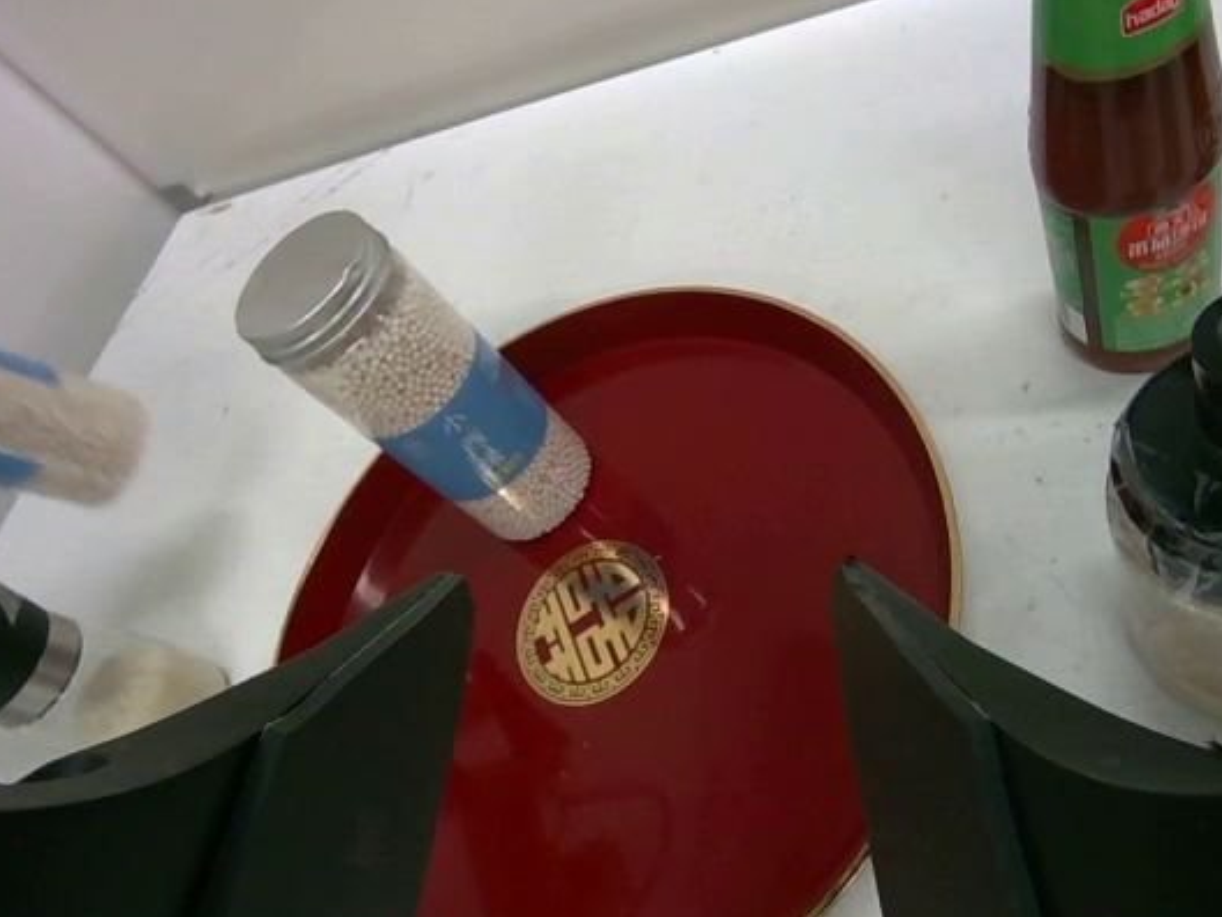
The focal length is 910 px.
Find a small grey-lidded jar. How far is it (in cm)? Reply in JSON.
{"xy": [334, 306], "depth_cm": 29.0}
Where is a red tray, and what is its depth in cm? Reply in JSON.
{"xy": [642, 839], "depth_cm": 31.2}
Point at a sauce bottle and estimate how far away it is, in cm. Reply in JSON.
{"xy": [1130, 116], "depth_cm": 23.3}
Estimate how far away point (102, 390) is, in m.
0.42
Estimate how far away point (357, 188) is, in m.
0.65
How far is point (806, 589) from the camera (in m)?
0.33
